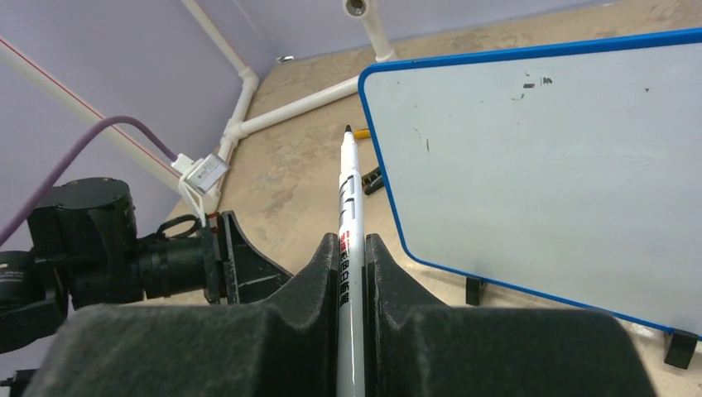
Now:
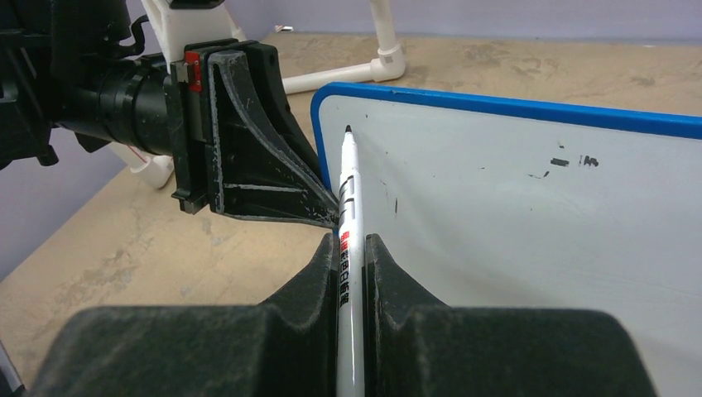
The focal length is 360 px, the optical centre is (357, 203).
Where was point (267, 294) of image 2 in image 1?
hidden
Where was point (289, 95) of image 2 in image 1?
[305, 113]
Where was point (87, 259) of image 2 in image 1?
hidden
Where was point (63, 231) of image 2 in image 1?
hidden
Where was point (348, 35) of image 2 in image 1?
[344, 52]
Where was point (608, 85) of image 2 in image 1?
hidden
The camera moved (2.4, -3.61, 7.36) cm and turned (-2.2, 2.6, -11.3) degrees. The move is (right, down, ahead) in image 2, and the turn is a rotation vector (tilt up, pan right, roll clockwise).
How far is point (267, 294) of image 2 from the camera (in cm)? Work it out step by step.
Match in image 1: hidden, so can't triangulate
Depth by eye ≈ 38.1 cm
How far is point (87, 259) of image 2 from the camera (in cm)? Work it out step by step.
Match in image 1: hidden, so can't triangulate
Depth by eye ≈ 51.3 cm
